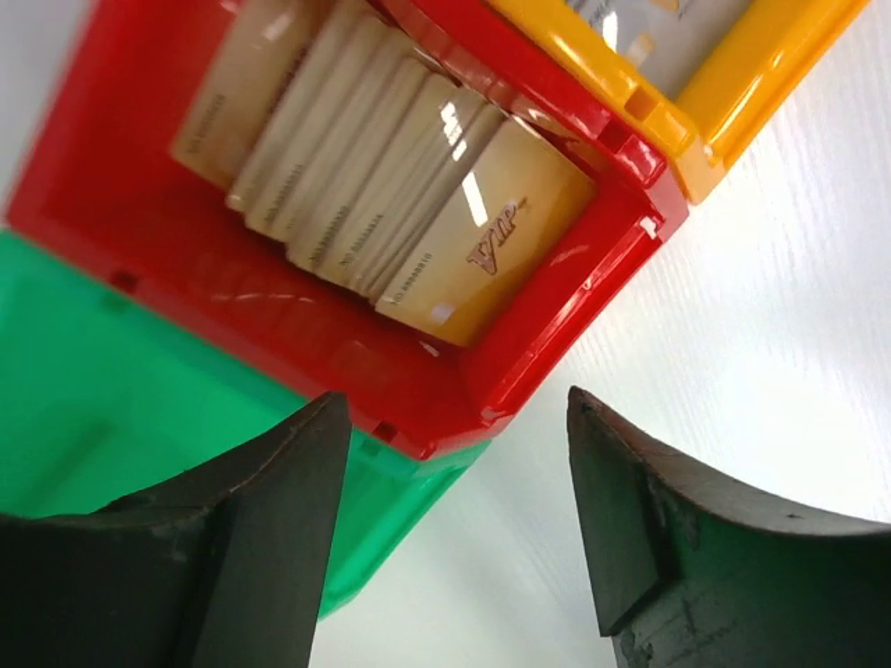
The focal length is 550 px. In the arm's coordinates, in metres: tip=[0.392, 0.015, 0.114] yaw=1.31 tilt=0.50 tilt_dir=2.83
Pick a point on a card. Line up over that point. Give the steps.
Card: pixel (521, 195)
Where the gripper would land: (452, 311)
Gap right in the image ~ 0.026 m
Gap up in the image ~ 0.046 m
Image right, in the arm's axes = (cos(yaw), sin(yaw)) = (cos(1.31), sin(1.31)) = (0.258, 0.966)
Image up, in the arm's axes = (-sin(yaw), cos(yaw)) = (-0.966, 0.258)
Move = gap right * image right + gap up * image up = 0.026 * (0.258, 0.966) + 0.046 * (-0.966, 0.258) = (-0.038, 0.037) m
New position = tip + move = (0.392, 0.015) + (-0.038, 0.037) = (0.354, 0.052) m
Distance to move = sqrt((-0.038)**2 + 0.037**2) = 0.053 m
Already lined up (within 0.02 m)? 0.053 >= 0.02, so no
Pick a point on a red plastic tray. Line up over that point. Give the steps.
Red plastic tray: pixel (103, 198)
Where the gripper would land: (452, 311)
Gap right in the image ~ -0.104 m
Gap up in the image ~ 0.053 m
Image right, in the arm's axes = (cos(yaw), sin(yaw)) = (cos(1.31), sin(1.31)) = (0.258, 0.966)
Image up, in the arm's axes = (-sin(yaw), cos(yaw)) = (-0.966, 0.258)
Move = gap right * image right + gap up * image up = -0.104 * (0.258, 0.966) + 0.053 * (-0.966, 0.258) = (-0.078, -0.087) m
New position = tip + move = (0.392, 0.015) + (-0.078, -0.087) = (0.314, -0.072) m
Distance to move = sqrt((-0.078)**2 + (-0.087)**2) = 0.117 m
Already lined up (within 0.02 m)? 0.117 >= 0.02, so no
